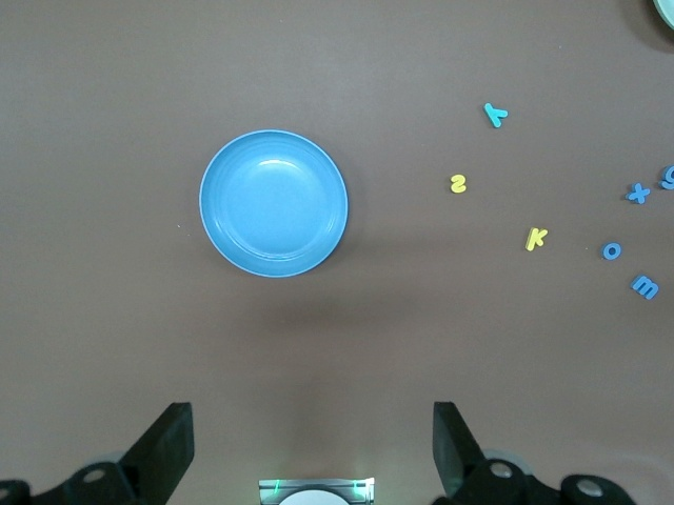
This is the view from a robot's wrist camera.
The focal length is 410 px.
<question>Measure the straight-line distance from the point at (611, 202) to the point at (409, 227). (Unit: mm)</question>
<answer>Estimated: 288mm.</answer>
<question>Measure the straight-line distance from the point at (608, 466) to the point at (500, 271). (Unit: mm)</question>
<answer>Estimated: 405mm.</answer>
<question>Measure the straight-line distance from the point at (540, 431) to the point at (468, 25). (Unit: mm)</question>
<answer>Estimated: 623mm.</answer>
<question>Depth of the point at (611, 202) from the viewer? (Unit: mm)</question>
<answer>The depth is 572mm.</answer>
